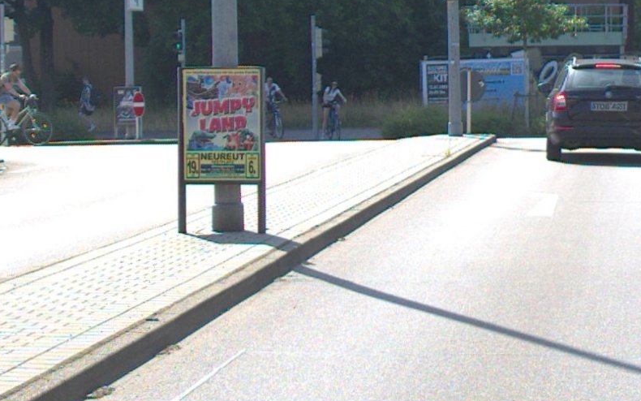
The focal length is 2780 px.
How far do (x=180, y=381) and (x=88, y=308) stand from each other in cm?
225

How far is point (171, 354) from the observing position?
13.9 meters

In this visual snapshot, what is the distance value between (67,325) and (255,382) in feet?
5.19

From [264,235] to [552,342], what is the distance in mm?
6393

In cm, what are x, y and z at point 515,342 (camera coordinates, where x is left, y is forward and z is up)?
(-104, 1479, -75)

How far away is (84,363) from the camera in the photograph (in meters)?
12.6

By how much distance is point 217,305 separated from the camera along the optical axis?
50.4 ft

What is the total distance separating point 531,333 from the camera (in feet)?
50.2

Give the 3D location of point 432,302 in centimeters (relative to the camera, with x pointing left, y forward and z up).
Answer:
(-69, 1715, -62)

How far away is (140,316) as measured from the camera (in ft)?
48.0

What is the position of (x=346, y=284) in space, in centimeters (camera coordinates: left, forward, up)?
(-17, 1829, -55)

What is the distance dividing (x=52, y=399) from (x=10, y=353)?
5.34 feet

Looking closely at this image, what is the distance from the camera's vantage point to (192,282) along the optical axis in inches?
665

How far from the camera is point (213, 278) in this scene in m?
17.1

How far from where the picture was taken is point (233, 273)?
17645 mm

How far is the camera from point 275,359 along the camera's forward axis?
13899mm
